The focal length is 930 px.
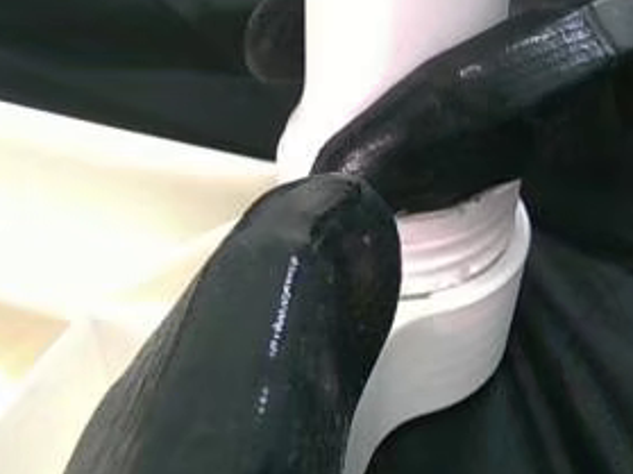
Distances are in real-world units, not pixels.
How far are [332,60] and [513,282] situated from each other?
6.6cm

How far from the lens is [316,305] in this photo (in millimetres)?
74

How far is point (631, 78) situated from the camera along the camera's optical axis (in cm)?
13.8

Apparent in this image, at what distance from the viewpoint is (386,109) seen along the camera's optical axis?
0.145 meters

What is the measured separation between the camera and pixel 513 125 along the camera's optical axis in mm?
138

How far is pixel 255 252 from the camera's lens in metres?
0.077

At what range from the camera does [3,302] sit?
20.3 centimetres

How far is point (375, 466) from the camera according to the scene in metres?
0.209

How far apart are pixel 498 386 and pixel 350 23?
0.110 meters

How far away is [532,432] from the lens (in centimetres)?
21.6

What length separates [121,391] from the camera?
70 mm

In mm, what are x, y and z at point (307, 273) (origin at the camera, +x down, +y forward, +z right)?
(3, 75, -1)

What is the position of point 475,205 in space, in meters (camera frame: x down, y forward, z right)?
(-0.006, 0.161, 0.028)

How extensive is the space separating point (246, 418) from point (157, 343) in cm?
1.3

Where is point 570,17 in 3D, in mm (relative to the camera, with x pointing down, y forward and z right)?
(-34, 137, 39)
